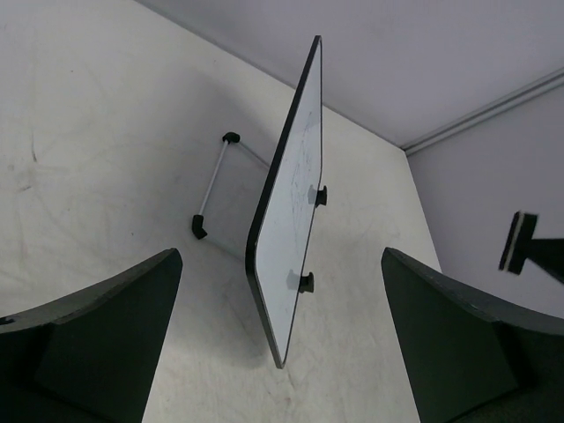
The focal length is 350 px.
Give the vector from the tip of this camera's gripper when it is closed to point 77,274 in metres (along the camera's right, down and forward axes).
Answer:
(-0.156, 0.027, 0.113)

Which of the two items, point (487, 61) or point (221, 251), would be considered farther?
point (487, 61)

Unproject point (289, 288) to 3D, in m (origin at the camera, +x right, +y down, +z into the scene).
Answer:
(0.006, 0.070, 0.340)

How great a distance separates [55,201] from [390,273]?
0.259 meters

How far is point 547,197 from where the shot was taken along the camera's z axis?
752 millimetres

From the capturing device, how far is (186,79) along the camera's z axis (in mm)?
421

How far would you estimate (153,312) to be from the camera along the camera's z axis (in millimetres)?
120

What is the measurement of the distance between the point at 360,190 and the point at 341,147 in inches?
3.63

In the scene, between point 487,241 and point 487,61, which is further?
point 487,241

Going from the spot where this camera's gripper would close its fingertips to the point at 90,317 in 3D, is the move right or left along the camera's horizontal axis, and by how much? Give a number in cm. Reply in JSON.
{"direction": "left", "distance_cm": 4.4}

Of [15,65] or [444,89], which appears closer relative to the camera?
[15,65]

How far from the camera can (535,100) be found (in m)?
0.786

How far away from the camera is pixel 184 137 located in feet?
1.271

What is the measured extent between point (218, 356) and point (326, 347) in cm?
16.7

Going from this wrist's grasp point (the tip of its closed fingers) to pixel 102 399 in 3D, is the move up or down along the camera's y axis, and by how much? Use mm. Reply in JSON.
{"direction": "down", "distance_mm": 30}

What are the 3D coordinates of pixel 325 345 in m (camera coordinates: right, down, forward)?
(0.054, 0.164, 0.441)

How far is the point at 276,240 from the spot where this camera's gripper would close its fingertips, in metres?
0.106

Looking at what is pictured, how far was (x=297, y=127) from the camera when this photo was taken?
0.294m

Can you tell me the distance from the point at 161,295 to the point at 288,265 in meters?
0.202

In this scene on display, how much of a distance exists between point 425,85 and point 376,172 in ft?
0.648

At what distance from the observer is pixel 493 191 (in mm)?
822

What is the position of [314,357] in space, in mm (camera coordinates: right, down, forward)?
(37, 170, 418)

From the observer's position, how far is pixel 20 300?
0.761ft

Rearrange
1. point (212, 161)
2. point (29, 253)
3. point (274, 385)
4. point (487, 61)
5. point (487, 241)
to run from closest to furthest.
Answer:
point (29, 253)
point (274, 385)
point (212, 161)
point (487, 61)
point (487, 241)

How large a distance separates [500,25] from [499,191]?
39.3 cm

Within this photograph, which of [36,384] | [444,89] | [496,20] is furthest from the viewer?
[444,89]

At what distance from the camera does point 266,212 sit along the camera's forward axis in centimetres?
21.6
